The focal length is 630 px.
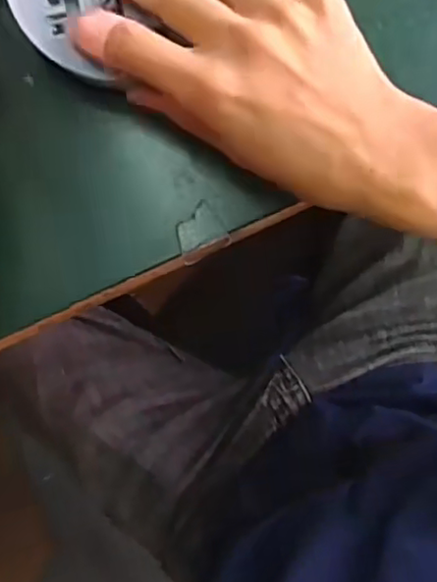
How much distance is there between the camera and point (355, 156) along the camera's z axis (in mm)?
267

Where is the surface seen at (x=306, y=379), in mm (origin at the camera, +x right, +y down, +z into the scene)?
(75, 75, 525)

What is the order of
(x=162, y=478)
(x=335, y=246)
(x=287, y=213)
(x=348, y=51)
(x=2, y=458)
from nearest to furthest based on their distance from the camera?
(x=348, y=51)
(x=287, y=213)
(x=162, y=478)
(x=335, y=246)
(x=2, y=458)

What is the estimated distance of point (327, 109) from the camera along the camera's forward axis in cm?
26.4

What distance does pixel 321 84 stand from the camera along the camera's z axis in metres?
0.263

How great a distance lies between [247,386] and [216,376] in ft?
0.188

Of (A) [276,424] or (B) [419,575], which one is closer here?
(B) [419,575]

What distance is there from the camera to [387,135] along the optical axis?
0.269 m

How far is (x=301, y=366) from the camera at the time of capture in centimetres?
53.4

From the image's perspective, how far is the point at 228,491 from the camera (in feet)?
1.617

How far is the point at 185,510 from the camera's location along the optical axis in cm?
51.9

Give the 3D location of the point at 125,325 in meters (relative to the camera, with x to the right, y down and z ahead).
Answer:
(-0.087, 0.034, 0.608)

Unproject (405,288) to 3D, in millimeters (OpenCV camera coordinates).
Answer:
(166, -2, 549)

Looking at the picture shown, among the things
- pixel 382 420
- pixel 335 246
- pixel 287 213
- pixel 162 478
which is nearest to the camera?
pixel 287 213

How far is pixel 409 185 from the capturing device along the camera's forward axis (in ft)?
0.890

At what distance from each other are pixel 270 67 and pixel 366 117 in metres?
0.046

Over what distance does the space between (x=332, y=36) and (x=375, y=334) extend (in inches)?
12.22

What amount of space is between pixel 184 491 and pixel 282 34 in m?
0.378

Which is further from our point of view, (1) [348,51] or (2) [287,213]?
(2) [287,213]

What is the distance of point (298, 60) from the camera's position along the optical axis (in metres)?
0.262

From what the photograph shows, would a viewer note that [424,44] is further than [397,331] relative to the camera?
No

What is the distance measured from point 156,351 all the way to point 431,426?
0.856 feet

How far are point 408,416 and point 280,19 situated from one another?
1.037ft
